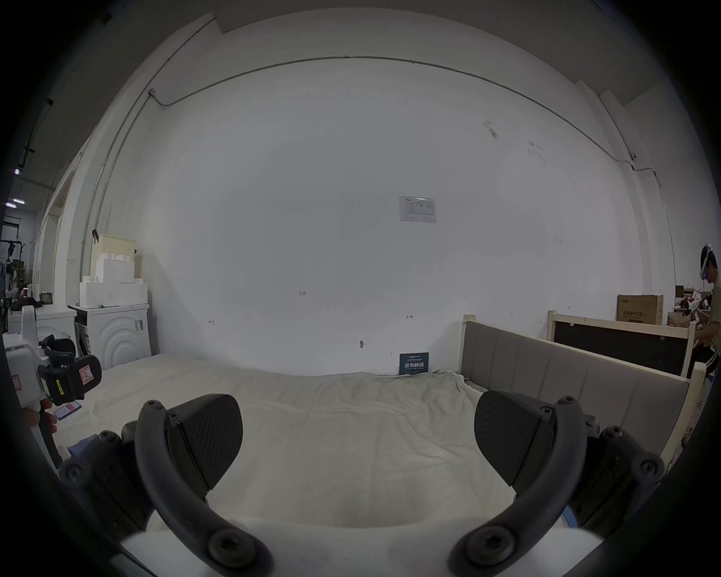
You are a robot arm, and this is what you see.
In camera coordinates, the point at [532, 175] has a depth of 121.4 centimeters.
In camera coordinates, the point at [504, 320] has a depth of 119.6 centimeters.
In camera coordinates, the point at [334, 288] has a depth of 117.9 centimeters.
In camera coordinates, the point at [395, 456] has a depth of 47.2 centimeters.
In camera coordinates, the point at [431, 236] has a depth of 119.5 centimeters.
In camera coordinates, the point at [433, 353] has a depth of 118.5 centimeters.
